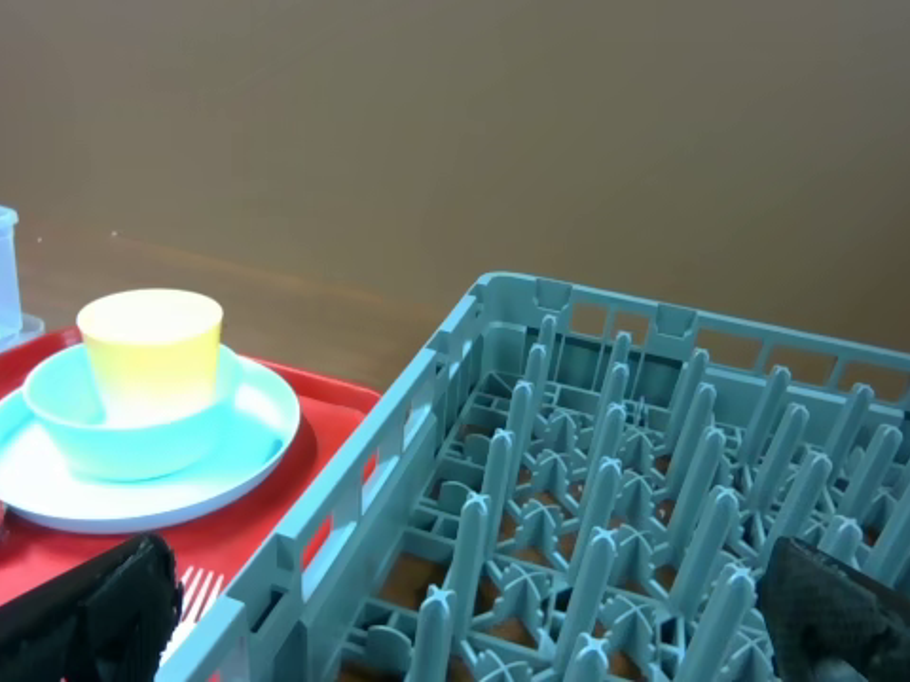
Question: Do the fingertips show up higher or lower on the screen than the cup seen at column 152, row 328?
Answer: lower

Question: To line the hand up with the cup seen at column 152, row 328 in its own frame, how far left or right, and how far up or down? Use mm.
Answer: left: 190 and down: 75

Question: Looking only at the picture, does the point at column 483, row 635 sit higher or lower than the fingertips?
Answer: lower

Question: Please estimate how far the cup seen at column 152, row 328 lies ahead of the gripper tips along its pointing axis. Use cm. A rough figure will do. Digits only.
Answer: 26

